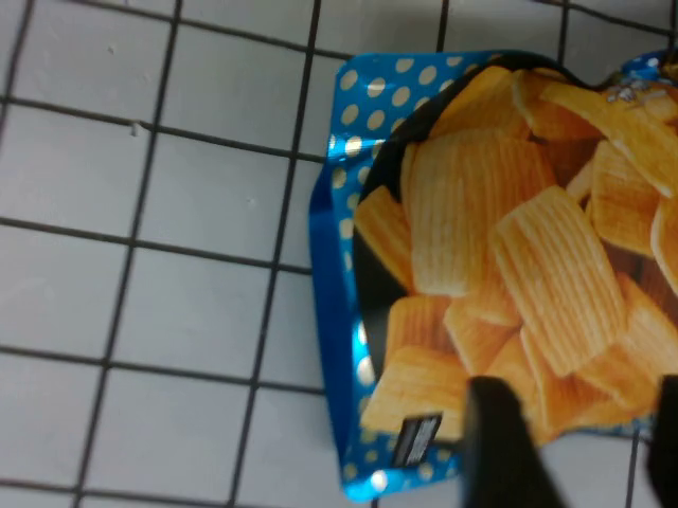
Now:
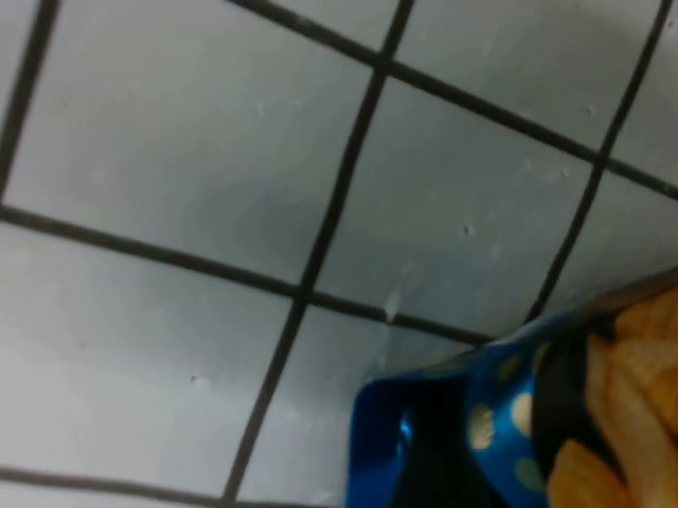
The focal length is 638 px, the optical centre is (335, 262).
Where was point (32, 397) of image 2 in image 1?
[187, 236]
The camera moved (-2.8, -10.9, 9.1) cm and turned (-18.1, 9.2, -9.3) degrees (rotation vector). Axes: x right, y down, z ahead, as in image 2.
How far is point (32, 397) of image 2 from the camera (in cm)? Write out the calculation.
Same point in image 1: (187, 236)
Lens distortion: small
Corrected for the turn = (187, 236) rotated by (18.1, -9.2, 9.3) degrees = (83, -19)
Shift in y = -19 - 397 = -416 px
Pixels from centre = -19 - 262 = -281 px
Depth = (focal length * move down - pixels from centre * move ahead) / shift = (638 * (-10.9) - (-281) * 9.1) / (-416) = (-6954.2 - (-2557.1)) / (-416) = -4397.1 / (-416) = 10.6 cm
